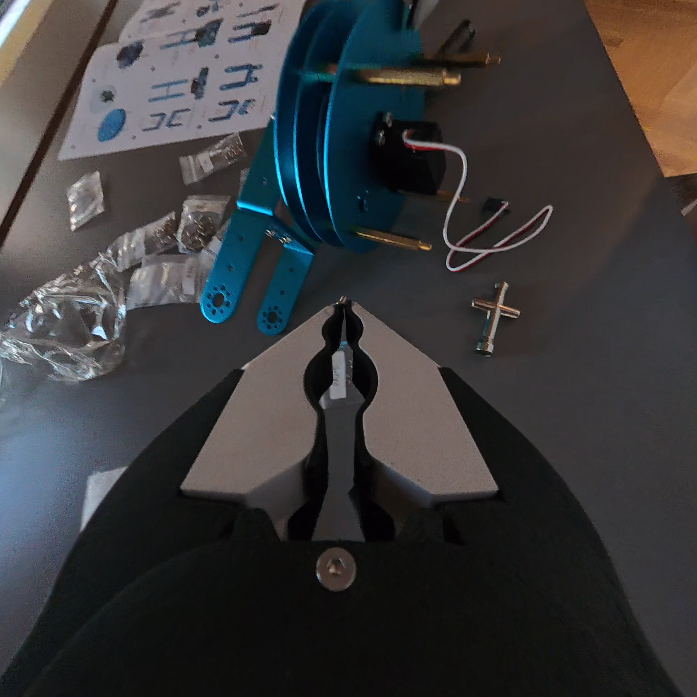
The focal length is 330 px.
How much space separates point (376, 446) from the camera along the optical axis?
74mm

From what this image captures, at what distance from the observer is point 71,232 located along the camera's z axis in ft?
1.07

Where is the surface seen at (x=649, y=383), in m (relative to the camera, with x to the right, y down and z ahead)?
(0.152, 0.017, 0.171)

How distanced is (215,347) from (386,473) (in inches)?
7.92

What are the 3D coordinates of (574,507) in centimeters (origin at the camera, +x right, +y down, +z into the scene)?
(4.1, 2.9, 6.3)

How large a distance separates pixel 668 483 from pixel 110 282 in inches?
15.39

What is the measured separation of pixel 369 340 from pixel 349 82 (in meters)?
0.12

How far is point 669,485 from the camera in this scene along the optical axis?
6.14 inches

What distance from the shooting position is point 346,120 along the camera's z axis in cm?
14.7

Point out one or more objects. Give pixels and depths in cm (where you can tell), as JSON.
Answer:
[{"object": "dark table", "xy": [594, 412], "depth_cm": 17.2}, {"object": "tiny screw", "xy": [341, 300]}]

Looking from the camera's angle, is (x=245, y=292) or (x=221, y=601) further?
(x=245, y=292)

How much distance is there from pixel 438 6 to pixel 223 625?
46.6 centimetres

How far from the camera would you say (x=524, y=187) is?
22.4cm

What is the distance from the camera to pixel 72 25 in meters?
0.52

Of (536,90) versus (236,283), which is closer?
(236,283)

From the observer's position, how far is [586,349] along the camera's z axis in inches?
7.19

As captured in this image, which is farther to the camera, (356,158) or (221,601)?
(356,158)

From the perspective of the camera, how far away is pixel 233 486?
0.218ft
